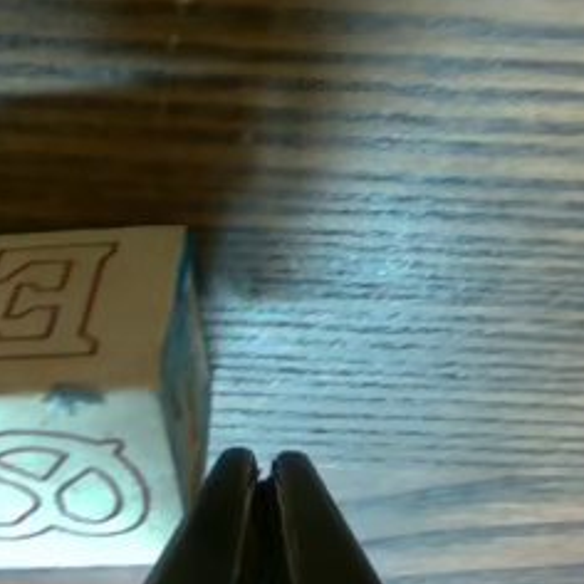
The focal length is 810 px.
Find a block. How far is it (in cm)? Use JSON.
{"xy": [38, 392], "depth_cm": 8.0}
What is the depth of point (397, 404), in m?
0.122
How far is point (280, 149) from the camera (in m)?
0.099
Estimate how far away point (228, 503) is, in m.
0.077
